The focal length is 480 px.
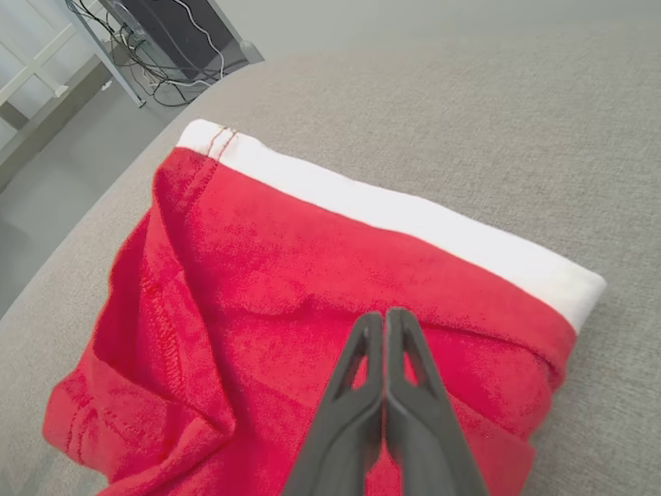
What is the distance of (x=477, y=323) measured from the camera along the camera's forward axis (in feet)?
0.507

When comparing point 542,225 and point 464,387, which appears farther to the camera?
point 542,225

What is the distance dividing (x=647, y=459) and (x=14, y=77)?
248.4 centimetres

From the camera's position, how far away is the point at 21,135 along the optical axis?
2.084 metres

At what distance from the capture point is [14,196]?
1.950m

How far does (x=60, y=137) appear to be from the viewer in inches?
83.12

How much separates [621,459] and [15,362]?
463 mm

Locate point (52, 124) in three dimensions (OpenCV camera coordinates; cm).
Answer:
(-114.5, -50.8, 211.7)

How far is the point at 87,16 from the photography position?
157.5 centimetres

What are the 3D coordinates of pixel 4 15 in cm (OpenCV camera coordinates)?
(-126.9, -90.8, 201.4)

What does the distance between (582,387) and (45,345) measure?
1.333 feet

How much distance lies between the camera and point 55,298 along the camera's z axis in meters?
0.445

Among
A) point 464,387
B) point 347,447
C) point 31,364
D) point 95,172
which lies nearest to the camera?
point 347,447

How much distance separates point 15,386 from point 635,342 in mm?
447

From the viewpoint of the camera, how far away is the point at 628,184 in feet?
0.703

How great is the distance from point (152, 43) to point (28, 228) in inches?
29.82

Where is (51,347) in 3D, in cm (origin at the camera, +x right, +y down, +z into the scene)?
(-22.2, 8.0, 39.7)

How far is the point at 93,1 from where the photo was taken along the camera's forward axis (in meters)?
1.554

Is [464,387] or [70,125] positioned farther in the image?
[70,125]

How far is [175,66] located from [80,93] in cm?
83.9

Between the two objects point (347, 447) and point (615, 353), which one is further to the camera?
point (615, 353)

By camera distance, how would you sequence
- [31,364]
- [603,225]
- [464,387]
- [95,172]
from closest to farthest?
[464,387] < [603,225] < [31,364] < [95,172]

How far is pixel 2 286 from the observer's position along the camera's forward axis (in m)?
1.553
